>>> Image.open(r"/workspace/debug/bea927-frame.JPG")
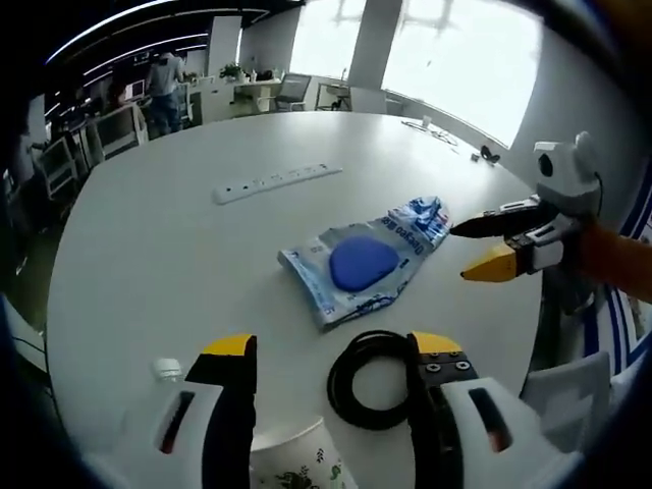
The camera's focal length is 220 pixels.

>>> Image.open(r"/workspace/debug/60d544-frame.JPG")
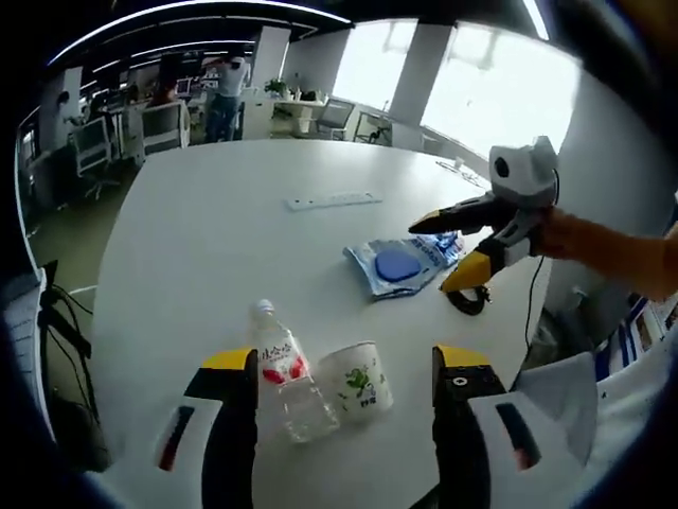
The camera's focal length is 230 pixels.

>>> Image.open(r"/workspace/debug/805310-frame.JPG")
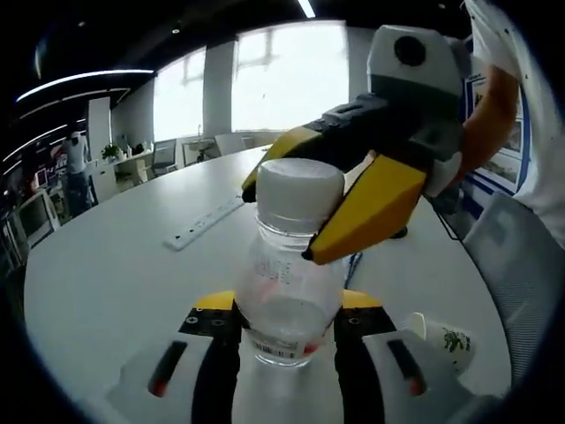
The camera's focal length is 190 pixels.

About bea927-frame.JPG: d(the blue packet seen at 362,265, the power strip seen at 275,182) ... 25.2 cm.
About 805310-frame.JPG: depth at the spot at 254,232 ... 35.5 cm.
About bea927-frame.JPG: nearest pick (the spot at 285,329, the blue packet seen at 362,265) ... The spot at 285,329.
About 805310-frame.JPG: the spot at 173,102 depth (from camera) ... 285.2 cm.
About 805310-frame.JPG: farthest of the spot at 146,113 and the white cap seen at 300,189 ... The spot at 146,113.
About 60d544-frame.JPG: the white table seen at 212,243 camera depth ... 36.3 cm.
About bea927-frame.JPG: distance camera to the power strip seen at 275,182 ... 41.5 cm.
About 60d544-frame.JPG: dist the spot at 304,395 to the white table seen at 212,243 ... 31.5 cm.
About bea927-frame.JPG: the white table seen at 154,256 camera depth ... 24.1 cm.
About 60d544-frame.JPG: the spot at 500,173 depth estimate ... 19.1 cm.
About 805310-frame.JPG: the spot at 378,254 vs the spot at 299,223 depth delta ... 22.8 cm.
